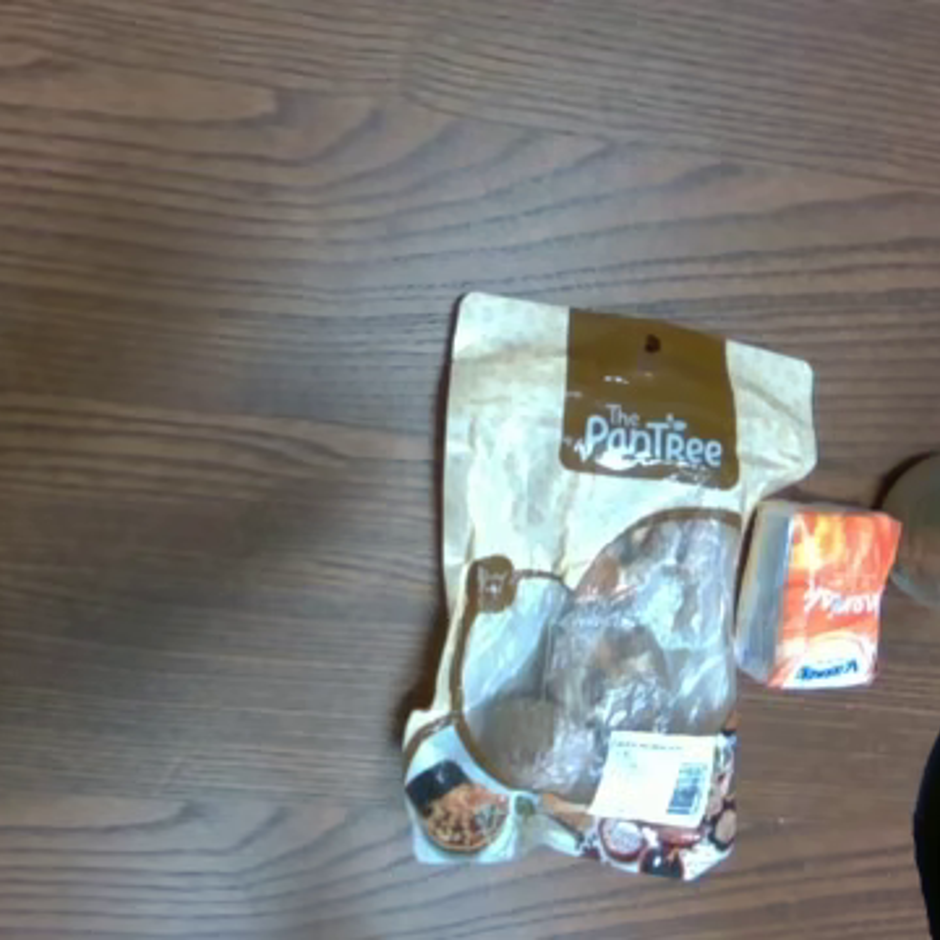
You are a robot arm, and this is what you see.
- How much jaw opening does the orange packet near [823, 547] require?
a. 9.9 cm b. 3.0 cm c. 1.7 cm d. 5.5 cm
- d
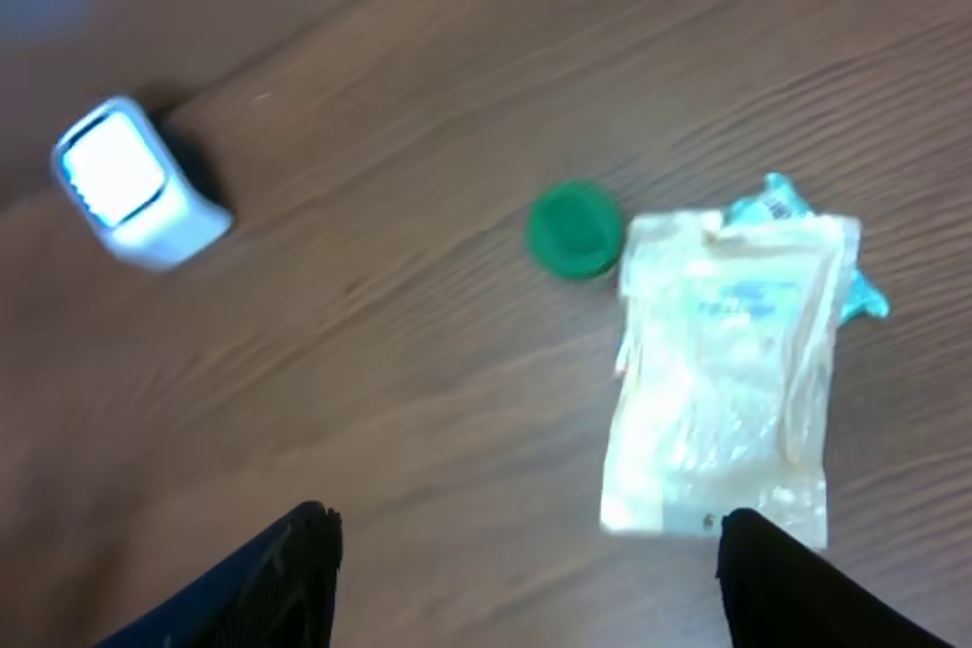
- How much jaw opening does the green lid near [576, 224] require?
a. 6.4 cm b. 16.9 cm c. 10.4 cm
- a
